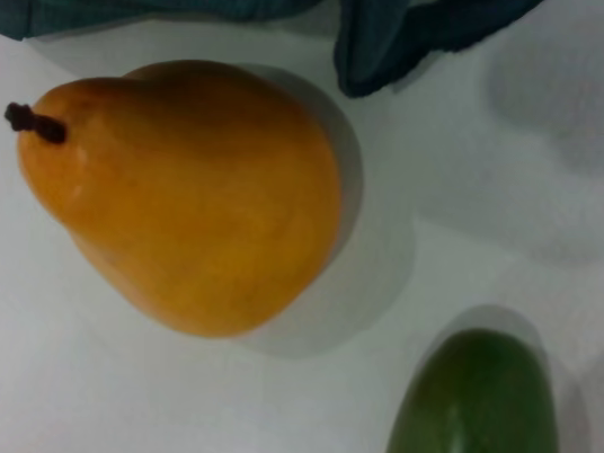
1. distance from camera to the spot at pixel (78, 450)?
21.9 cm
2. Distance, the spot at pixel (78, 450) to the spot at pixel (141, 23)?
14.4 cm
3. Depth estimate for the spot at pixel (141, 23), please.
23.5 cm
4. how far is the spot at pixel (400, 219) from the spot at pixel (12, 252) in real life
13.0 cm
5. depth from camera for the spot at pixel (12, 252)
23.1 cm
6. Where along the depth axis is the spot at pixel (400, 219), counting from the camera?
21.4 cm
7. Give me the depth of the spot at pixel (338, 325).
21.2 cm
